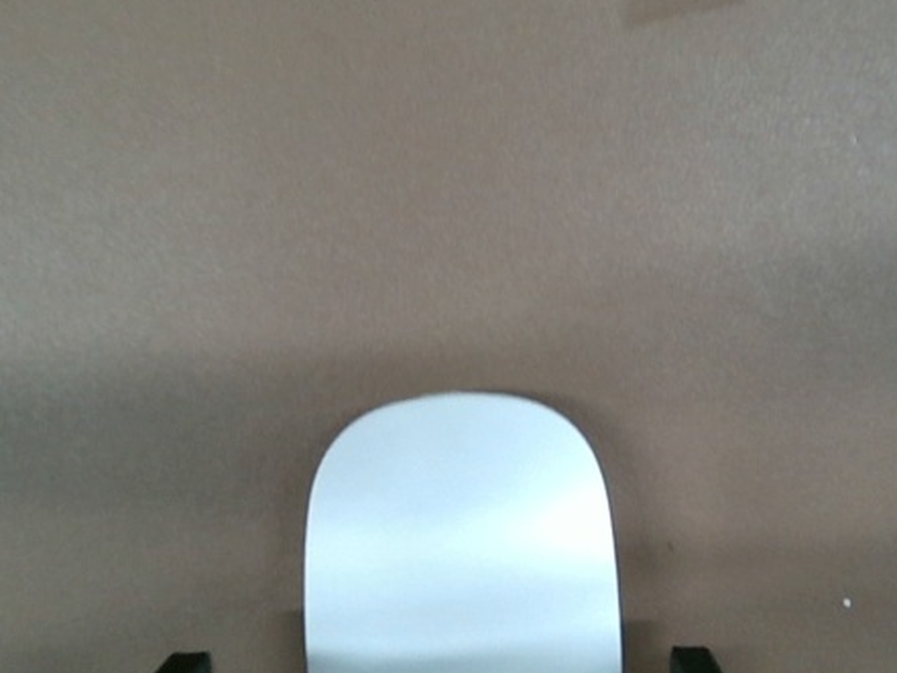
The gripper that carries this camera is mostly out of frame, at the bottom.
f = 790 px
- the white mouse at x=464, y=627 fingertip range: 0.7 inches
